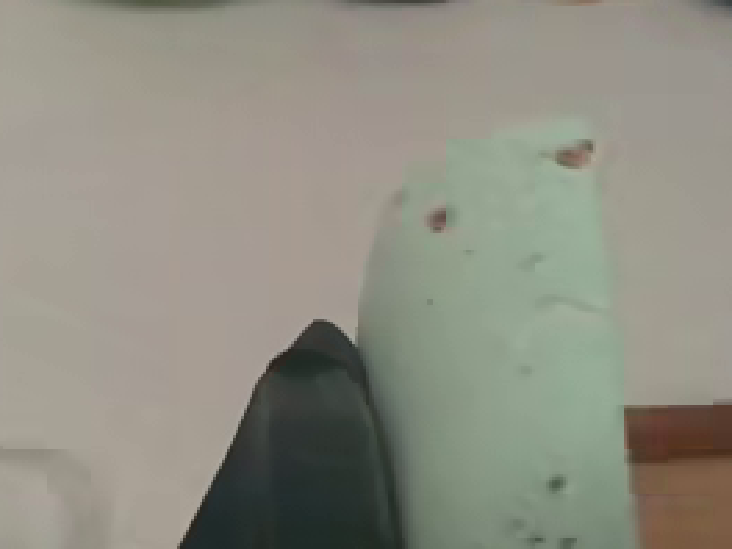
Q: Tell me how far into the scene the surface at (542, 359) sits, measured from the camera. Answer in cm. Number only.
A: 7.0
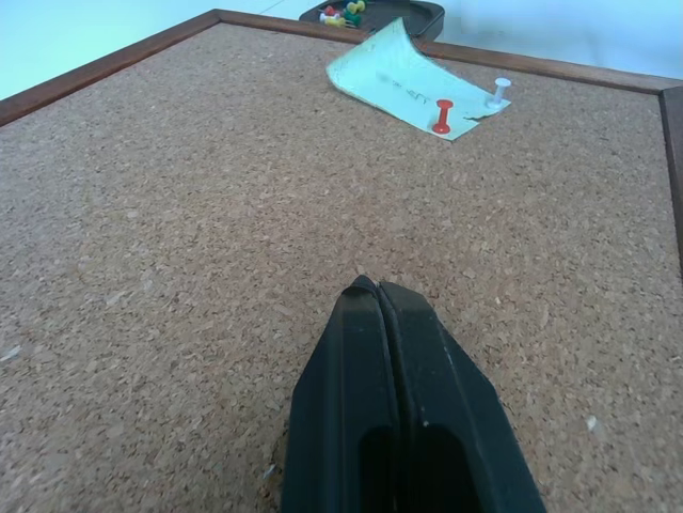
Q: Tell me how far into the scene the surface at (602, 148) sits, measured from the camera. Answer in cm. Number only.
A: 16.6
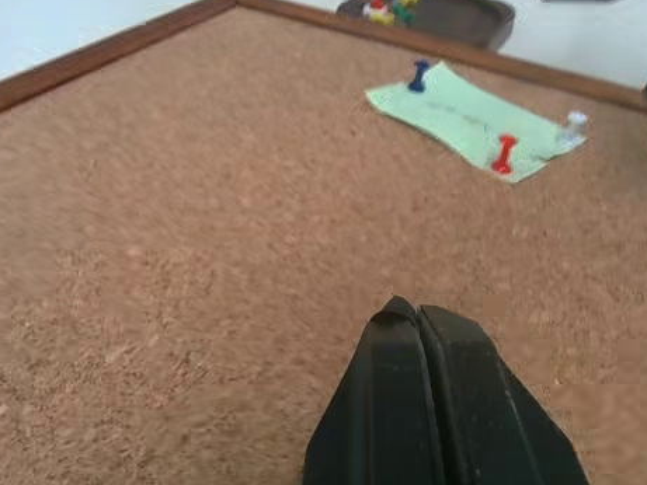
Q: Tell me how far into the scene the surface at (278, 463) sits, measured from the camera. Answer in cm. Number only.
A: 11.0
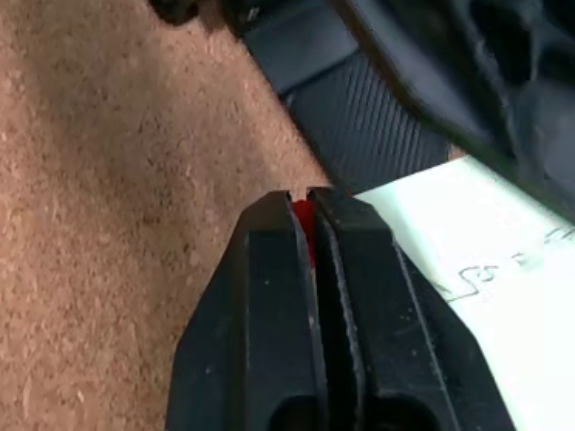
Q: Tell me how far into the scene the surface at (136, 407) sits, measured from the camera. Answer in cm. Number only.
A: 14.5
